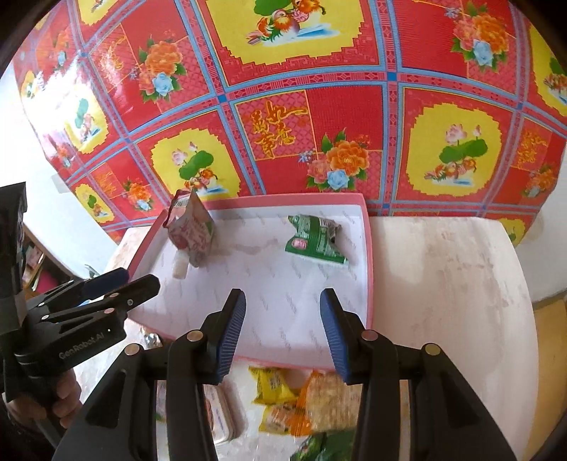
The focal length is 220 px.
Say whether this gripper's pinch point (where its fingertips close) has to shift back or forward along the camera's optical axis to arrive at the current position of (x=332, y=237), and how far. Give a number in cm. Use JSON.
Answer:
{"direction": "forward", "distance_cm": 6.6}

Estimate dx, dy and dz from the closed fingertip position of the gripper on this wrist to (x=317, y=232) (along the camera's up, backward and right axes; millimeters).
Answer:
(42, -57, 27)

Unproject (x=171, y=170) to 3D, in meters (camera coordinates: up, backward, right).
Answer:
(0.084, -0.239, -0.142)

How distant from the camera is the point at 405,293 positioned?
0.560ft

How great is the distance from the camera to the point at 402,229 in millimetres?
214

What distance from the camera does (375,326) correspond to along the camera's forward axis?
161 millimetres

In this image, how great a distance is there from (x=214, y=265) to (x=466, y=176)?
0.993 feet

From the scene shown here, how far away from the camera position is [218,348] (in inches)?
2.79

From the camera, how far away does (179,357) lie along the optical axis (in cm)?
6.1

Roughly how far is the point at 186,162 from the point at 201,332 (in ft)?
0.694

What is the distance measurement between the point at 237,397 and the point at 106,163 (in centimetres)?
34.7

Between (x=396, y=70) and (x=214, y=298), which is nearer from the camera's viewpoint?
(x=396, y=70)

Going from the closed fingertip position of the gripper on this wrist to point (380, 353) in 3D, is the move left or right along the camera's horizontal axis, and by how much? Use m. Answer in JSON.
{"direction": "right", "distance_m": 0.033}

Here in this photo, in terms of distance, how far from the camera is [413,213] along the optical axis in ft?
0.751

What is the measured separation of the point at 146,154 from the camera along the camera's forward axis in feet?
0.725

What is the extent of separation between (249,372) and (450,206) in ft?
0.916

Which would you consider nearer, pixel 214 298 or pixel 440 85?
pixel 440 85

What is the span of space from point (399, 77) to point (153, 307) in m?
0.342

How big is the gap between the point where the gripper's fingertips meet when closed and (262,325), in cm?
7.2

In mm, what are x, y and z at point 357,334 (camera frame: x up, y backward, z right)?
(-38, -77, 29)

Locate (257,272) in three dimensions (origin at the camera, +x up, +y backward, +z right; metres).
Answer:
(-0.036, -0.222, -0.028)

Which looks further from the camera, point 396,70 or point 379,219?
point 379,219

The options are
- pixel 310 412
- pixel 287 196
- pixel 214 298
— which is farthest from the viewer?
pixel 287 196

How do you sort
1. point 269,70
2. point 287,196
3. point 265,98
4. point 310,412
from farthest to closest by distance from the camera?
point 287,196 > point 265,98 > point 269,70 > point 310,412

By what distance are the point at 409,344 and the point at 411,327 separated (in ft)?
0.049

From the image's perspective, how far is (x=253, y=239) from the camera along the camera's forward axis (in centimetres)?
25.2

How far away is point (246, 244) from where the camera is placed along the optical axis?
0.249m
